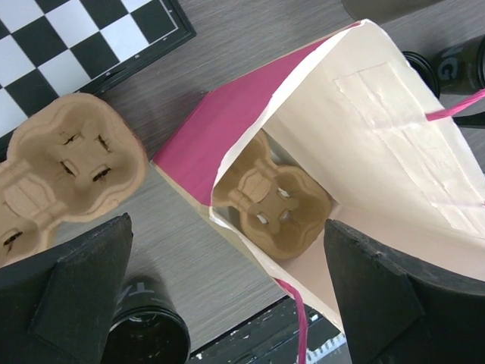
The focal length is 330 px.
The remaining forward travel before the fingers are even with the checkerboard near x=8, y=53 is 21.3 cm.
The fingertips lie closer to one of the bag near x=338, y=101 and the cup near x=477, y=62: the bag.
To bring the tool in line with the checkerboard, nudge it left.
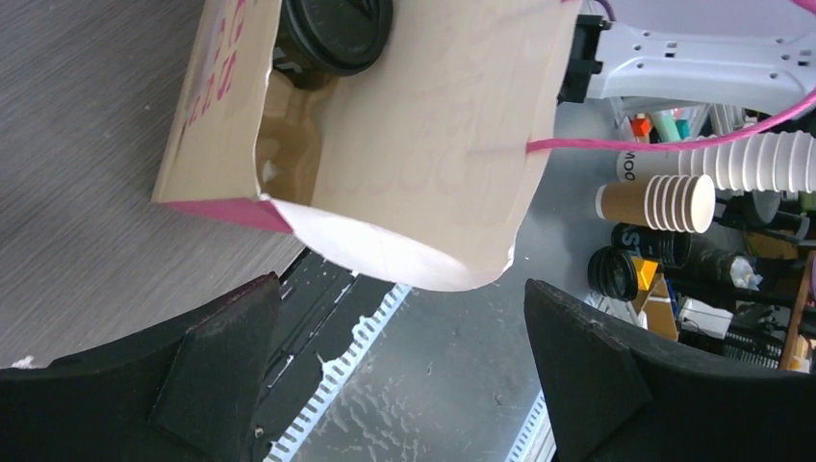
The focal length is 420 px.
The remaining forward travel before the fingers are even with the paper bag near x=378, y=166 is 13.7 cm.
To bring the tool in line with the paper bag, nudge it left.
